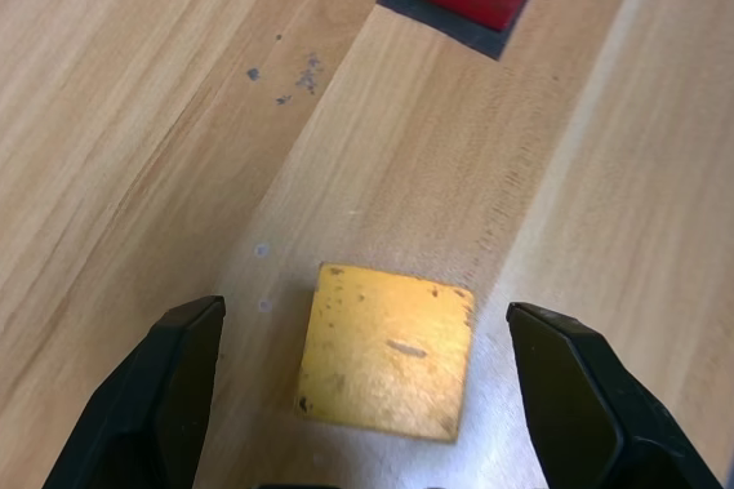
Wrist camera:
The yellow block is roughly 3.8 centimetres across.
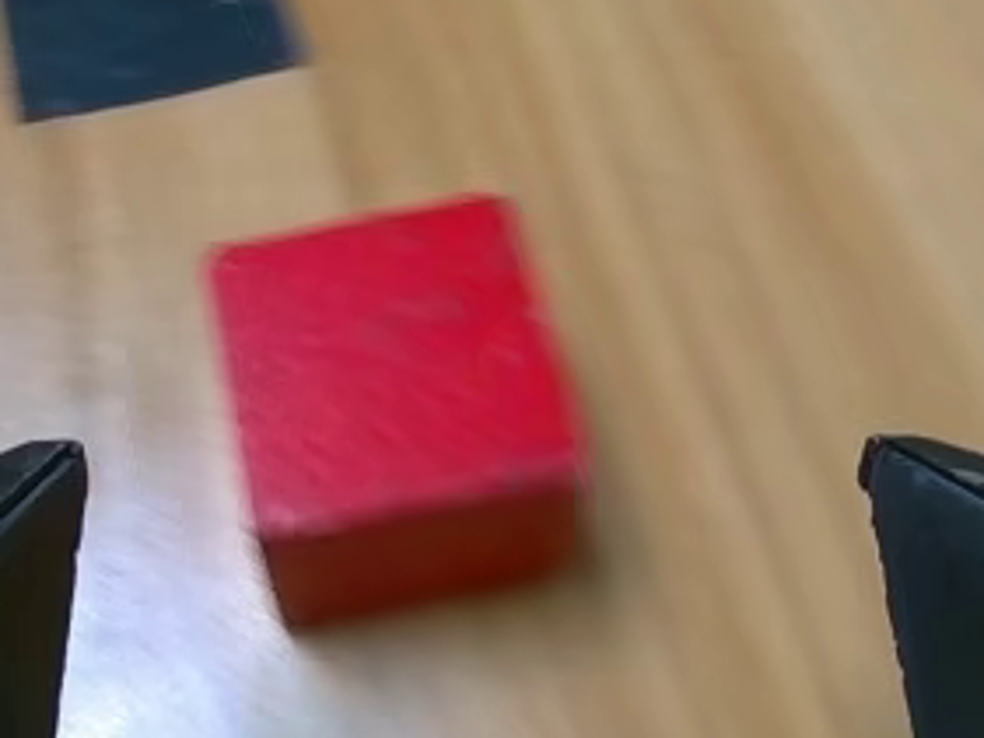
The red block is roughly 4.0 centimetres across.
